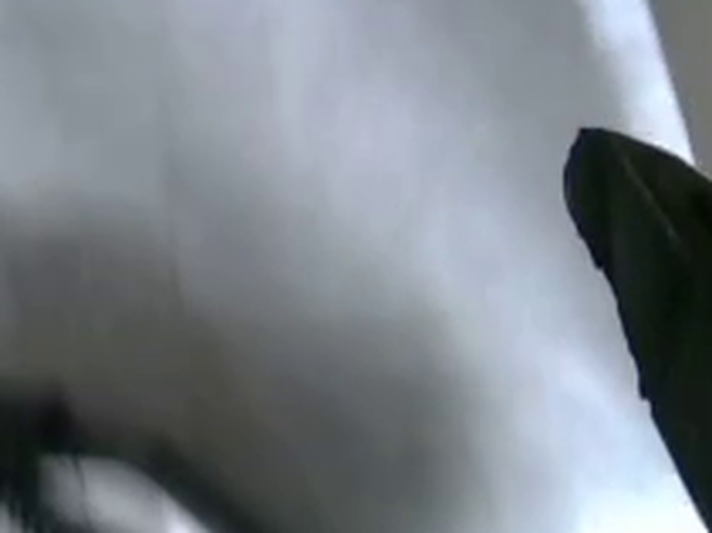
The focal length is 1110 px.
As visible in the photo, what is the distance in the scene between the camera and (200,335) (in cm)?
72.6

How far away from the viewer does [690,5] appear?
1.758 feet

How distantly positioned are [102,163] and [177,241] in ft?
0.23

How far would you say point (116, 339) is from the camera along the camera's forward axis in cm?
72.8

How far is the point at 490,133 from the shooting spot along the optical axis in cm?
71.2

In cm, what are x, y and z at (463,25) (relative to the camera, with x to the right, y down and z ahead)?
(6.3, -14.9, 70.6)

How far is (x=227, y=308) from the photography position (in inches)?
28.51

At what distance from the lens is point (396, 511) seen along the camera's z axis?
28.90 inches

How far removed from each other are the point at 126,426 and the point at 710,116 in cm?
39.8

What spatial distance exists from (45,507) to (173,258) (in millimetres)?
268

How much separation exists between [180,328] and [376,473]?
6.00 inches

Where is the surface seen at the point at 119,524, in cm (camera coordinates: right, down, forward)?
(-10.3, 11.4, 48.4)

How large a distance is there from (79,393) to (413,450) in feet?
0.71

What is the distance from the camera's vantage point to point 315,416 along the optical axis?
73.0 cm

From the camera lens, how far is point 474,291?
72.0cm

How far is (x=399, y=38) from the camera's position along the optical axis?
0.71 meters

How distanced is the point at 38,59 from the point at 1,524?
34.7 cm

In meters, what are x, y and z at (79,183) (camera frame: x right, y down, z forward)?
(-0.182, -0.054, 0.717)
